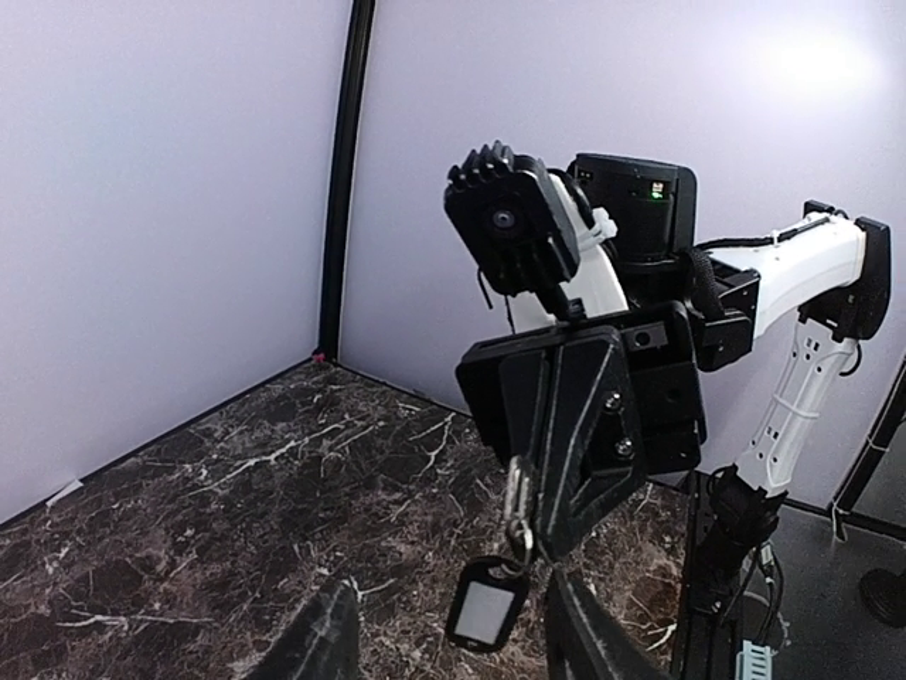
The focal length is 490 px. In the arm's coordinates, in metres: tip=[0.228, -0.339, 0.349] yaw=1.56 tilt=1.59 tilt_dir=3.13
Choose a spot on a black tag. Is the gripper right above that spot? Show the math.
Black tag: at (489, 598)
Going straight down, the gripper lands: below the image
Error right in the image ≈ 0.016 m
Error up in the image ≈ 0.027 m
Image right, in the arm's axes = (cos(yaw), sin(yaw)) = (cos(1.56), sin(1.56)) = (0.011, 1.000)
Image up, in the arm's axes = (-sin(yaw), cos(yaw)) = (-1.000, 0.011)
Move = error right × image right + error up × image up = 0.016 × (0.011, 1.000) + 0.027 × (-1.000, 0.011) = (-0.027, 0.016) m
Target = tip + move = (0.228, -0.339) + (-0.027, 0.016) = (0.201, -0.323) m
Length of the move = √((-0.027)² + 0.016²) = 0.031 m
Lined up (within 0.02 m)? 0.031 ≥ 0.02, so no
